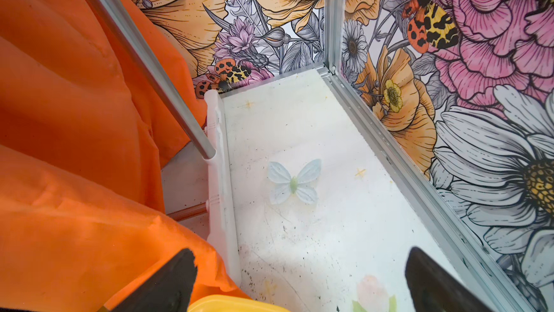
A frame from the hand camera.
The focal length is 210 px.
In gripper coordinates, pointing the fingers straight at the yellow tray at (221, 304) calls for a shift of 9.1 centimetres to the left and 18.3 centimetres down.
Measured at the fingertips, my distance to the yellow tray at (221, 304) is 21.8 centimetres.
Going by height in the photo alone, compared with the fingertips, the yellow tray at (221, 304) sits lower.
